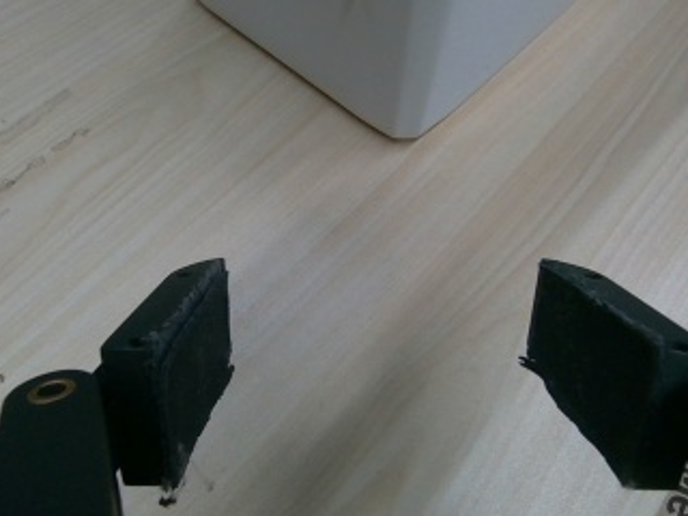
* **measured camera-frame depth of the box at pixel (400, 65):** 16.1 centimetres.
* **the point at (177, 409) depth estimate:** 7.2 centimetres.
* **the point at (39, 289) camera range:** 17.8 centimetres.
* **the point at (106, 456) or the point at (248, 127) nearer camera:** The point at (106, 456).
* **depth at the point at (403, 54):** 15.6 centimetres.
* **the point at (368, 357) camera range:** 16.8 centimetres.
